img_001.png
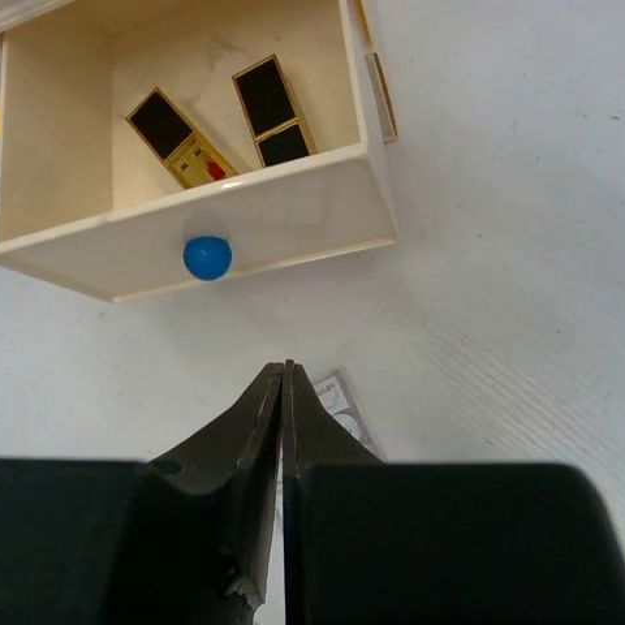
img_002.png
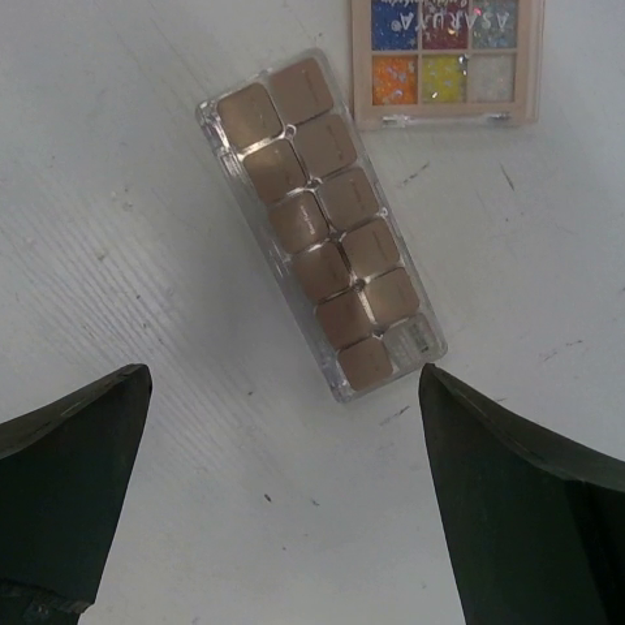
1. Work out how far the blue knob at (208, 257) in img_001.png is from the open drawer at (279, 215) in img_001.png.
~3.3 cm.
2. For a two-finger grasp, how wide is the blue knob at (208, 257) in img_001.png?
~1.9 cm.
